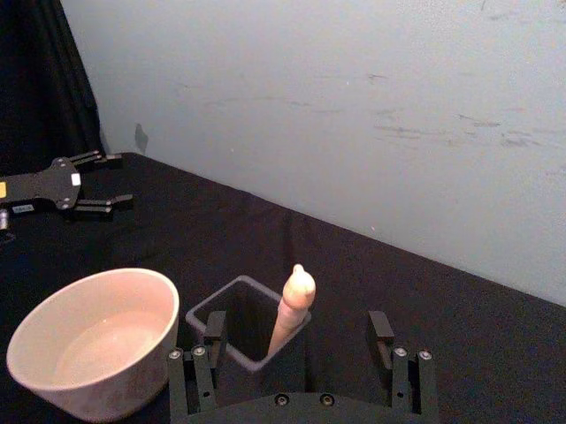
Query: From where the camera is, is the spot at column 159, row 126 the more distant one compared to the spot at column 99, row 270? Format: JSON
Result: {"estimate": true}
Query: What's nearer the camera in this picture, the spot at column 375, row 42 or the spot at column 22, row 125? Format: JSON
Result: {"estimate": "spot at column 375, row 42"}
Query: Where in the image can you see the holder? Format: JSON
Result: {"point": [252, 372]}
